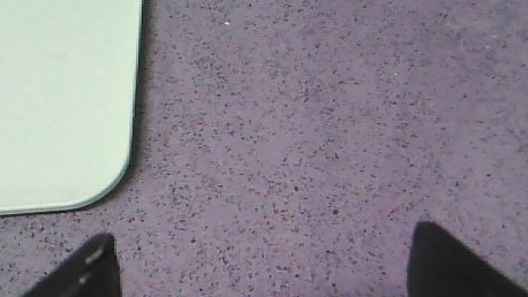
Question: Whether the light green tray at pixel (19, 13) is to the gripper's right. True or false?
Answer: false

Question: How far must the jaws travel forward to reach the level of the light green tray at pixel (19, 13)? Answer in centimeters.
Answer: approximately 33.0cm

